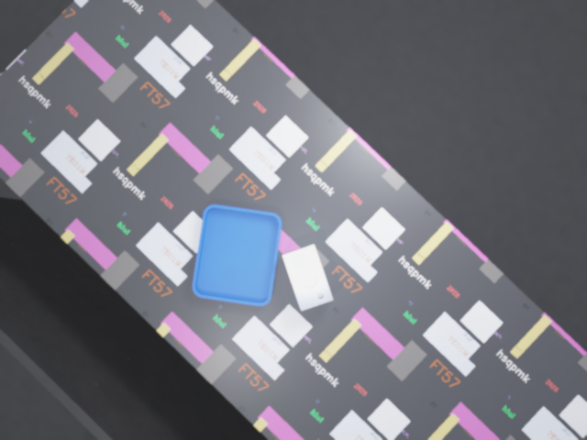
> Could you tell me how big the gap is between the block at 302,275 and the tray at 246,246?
0.4 inches.
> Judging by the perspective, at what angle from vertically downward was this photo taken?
2°.
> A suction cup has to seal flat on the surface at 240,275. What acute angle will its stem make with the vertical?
0°.
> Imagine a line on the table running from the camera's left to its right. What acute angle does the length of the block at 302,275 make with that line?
71°.
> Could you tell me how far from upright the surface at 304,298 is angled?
90°.
